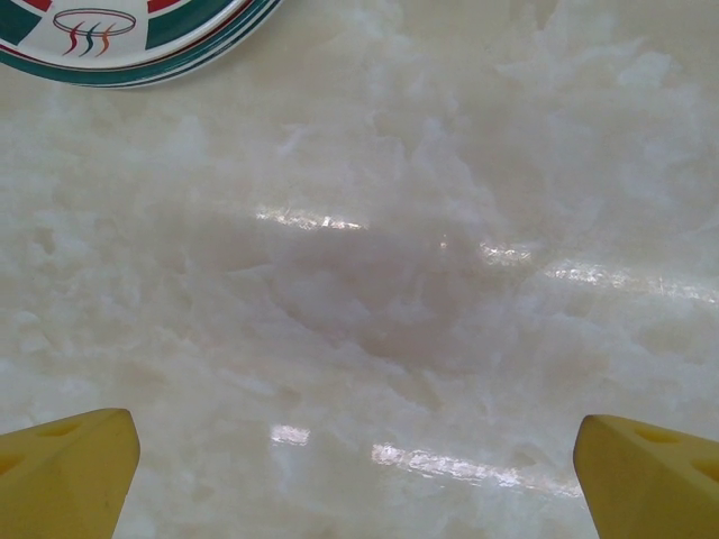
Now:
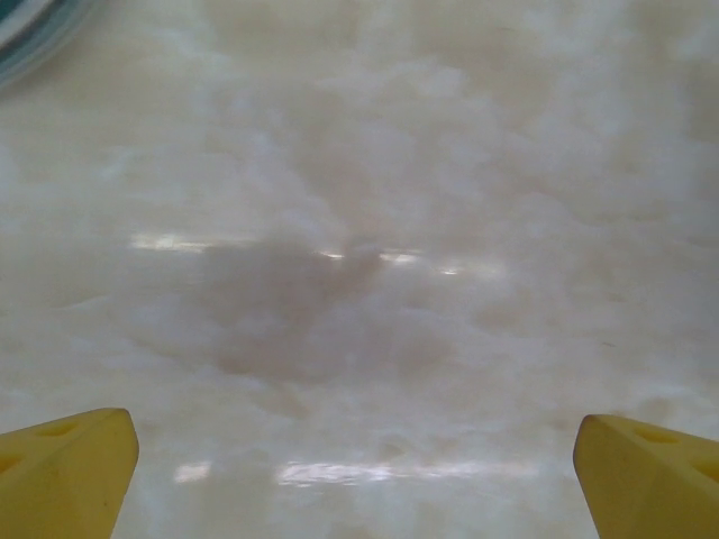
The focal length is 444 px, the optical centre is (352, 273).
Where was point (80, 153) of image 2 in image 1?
[261, 129]
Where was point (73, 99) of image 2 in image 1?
[261, 77]
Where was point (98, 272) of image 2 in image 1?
[263, 242]
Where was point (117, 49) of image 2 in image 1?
[306, 30]
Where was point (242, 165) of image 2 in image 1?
[410, 150]
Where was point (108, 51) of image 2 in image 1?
[297, 31]
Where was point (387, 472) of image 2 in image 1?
[514, 480]
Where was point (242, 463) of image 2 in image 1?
[371, 442]
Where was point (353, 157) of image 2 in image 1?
[527, 149]
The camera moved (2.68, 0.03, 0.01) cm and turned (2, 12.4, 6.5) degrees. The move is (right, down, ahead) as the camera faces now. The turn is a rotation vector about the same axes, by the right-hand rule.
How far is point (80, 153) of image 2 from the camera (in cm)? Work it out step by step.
Match in image 1: (261, 129)
Lens distortion: small
With the camera's turn undone = (261, 129) rotated by (-2, -12.4, -6.5) degrees = (140, 153)
Shift in x = 140 - 80 = 60 px
Pixels from centre = 140 - 352 = -212 px
Depth = (focal length · move right - pixels from centre · move ahead) / shift = (444 · 2.68 - (-212) · 0.01) / 60 = (1189.92 - (-2.12)) / 60 = 1192.04 / 60 = 19.9 cm
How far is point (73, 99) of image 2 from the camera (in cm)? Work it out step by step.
Match in image 1: (261, 77)
Lens distortion: small
With the camera's turn undone = (261, 77) rotated by (-2, -12.4, -6.5) degrees = (134, 99)
Shift in x = 134 - 73 = 61 px
Pixels from centre = 134 - 352 = -218 px
Depth = (focal length · move right - pixels from centre · move ahead) / shift = (444 · 2.68 - (-218) · 0.01) / 61 = (1189.92 - (-2.18)) / 61 = 1192.1 / 61 = 19.5 cm
